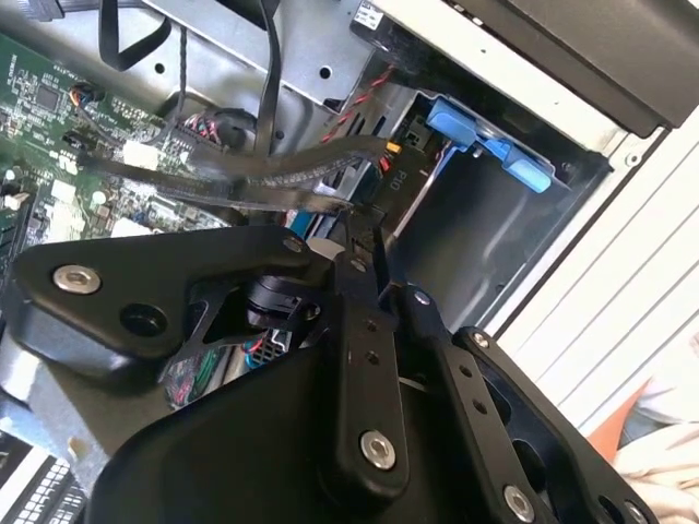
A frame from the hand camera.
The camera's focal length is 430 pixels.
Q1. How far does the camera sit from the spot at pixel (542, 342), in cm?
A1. It's about 37.9 cm away.

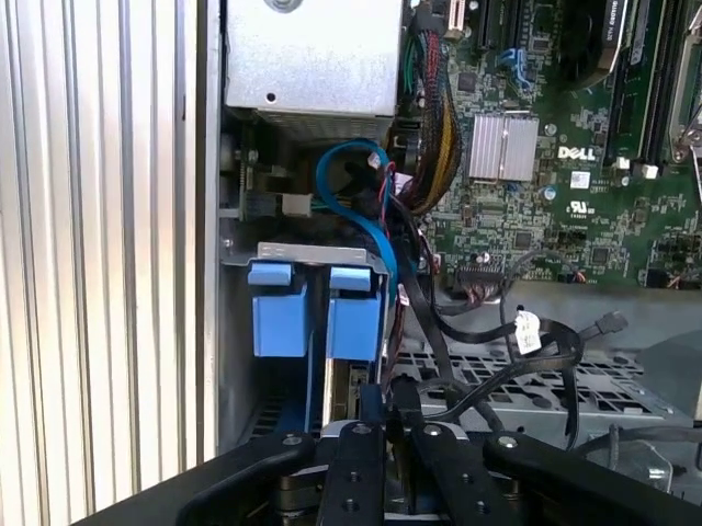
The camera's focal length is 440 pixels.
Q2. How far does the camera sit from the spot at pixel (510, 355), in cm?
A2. It's about 30.7 cm away.

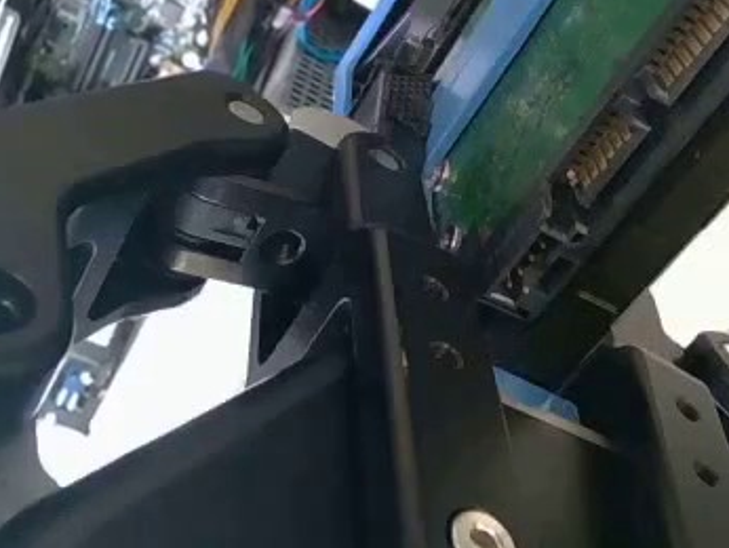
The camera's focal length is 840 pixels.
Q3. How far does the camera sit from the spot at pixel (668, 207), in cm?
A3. It's about 9.6 cm away.

